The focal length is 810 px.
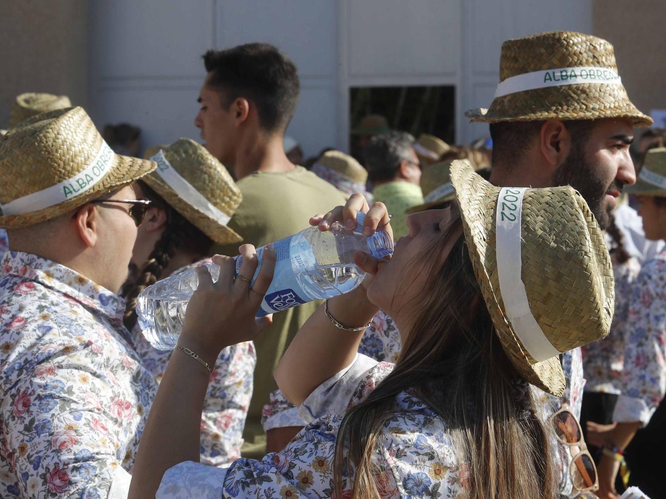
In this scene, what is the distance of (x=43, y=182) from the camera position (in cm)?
225

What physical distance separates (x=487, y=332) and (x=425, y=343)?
127 mm

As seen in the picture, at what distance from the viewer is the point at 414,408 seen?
151 centimetres

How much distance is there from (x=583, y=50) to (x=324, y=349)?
1498mm

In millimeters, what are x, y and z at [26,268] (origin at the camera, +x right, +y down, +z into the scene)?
(-846, 52, 2237)

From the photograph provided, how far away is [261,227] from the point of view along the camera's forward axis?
134 inches

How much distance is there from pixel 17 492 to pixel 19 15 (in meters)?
10.6

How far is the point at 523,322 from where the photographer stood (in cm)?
151

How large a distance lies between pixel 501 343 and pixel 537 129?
1.39 m

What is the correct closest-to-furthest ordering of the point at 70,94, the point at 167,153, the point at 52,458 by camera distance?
the point at 52,458, the point at 167,153, the point at 70,94

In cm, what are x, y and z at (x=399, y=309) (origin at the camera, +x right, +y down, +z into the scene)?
(14, 13, 175)

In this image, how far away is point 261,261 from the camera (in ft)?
5.75

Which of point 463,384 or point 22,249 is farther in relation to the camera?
point 22,249

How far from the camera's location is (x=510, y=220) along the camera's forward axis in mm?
1541

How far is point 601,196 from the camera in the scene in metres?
2.63

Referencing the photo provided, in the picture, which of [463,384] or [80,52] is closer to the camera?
[463,384]

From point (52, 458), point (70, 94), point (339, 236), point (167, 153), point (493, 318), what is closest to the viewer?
point (493, 318)

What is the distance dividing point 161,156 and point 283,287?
176cm

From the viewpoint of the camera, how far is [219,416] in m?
2.74

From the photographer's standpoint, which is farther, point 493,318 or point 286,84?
point 286,84

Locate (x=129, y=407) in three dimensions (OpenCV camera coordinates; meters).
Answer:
(-0.52, 0.41, 2.08)

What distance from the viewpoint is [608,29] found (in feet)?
34.9

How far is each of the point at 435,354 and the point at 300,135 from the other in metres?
10.4
